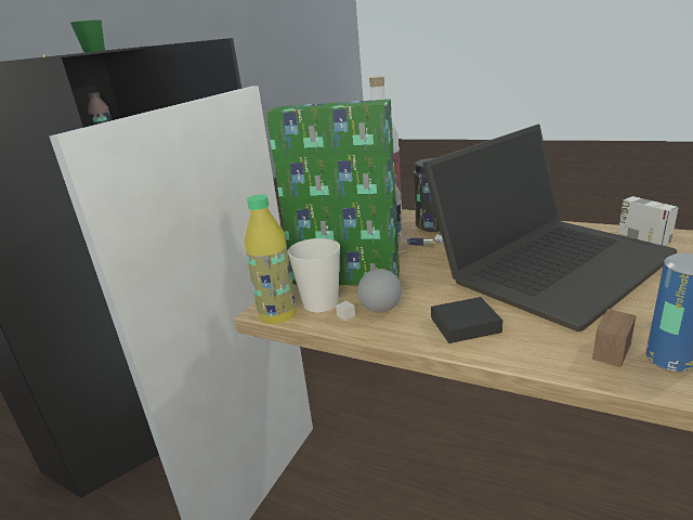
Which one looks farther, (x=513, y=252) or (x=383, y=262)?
(x=513, y=252)

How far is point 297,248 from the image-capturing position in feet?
2.59

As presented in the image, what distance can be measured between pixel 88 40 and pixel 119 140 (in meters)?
0.82

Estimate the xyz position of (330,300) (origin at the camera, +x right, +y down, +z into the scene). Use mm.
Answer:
(-25, 63, 776)

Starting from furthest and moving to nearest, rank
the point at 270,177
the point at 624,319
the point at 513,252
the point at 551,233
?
the point at 270,177, the point at 551,233, the point at 513,252, the point at 624,319

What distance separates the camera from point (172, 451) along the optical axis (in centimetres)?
108.1

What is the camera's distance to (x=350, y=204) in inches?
30.91

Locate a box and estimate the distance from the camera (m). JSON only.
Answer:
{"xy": [338, 181], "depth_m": 0.772}

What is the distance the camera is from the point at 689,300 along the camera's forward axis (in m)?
0.54

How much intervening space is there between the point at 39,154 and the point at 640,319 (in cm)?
128.8

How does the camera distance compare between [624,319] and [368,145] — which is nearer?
[624,319]

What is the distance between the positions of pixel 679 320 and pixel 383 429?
1.23 meters

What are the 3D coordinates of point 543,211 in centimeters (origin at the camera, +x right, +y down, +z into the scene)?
(37.8, -9.3, 95.4)

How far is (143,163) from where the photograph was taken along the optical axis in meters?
0.93

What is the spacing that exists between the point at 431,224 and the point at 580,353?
1.468 ft

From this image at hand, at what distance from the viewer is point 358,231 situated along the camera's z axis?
0.80 metres

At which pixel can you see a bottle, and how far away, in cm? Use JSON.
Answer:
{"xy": [269, 263], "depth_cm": 71.8}

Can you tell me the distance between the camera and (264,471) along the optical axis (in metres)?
1.43

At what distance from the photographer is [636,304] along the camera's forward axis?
718 mm

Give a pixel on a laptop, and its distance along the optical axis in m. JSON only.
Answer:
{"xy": [528, 235], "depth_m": 0.928}
